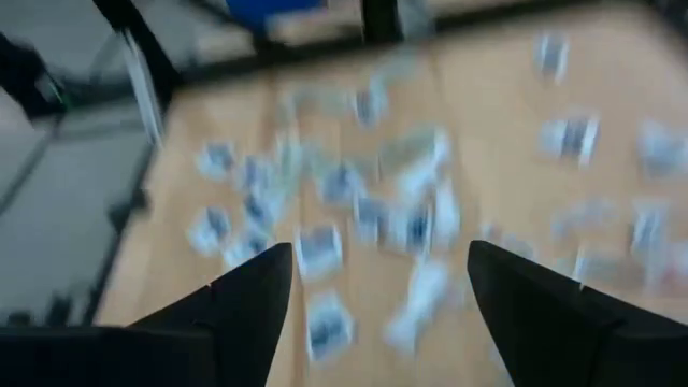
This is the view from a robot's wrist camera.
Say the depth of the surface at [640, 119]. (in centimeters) About 38.5 centimeters from the camera.
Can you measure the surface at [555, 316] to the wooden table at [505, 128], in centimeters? Straight line: 39.5 centimeters.
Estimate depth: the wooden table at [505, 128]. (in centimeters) The wooden table at [505, 128] sits about 41.6 centimeters away.
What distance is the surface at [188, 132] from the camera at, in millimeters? Somewhere near 528 millimeters.
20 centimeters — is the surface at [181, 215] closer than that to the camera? No
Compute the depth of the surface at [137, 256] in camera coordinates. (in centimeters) The camera is 41.0 centimeters from the surface at [137, 256].
